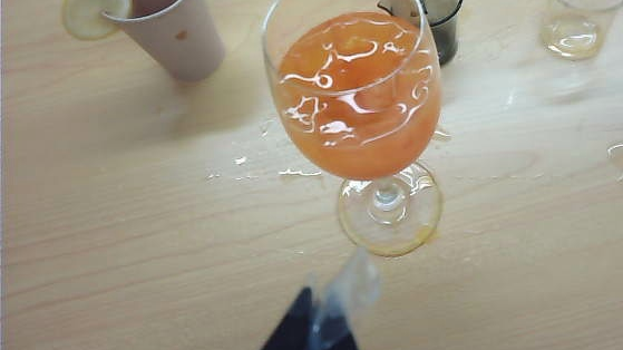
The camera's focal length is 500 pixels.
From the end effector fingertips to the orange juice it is 11.0 cm.
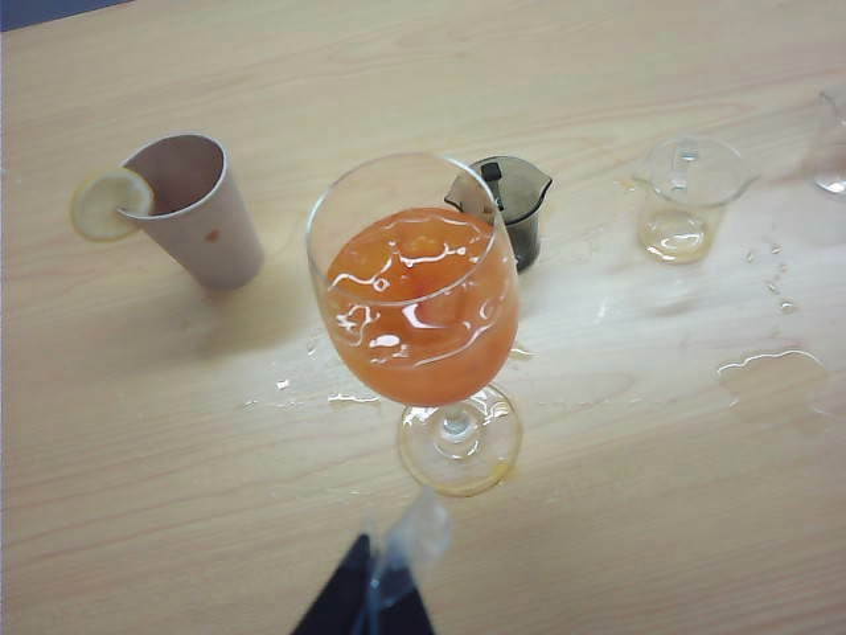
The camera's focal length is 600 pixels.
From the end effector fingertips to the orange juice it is 11.3 cm.
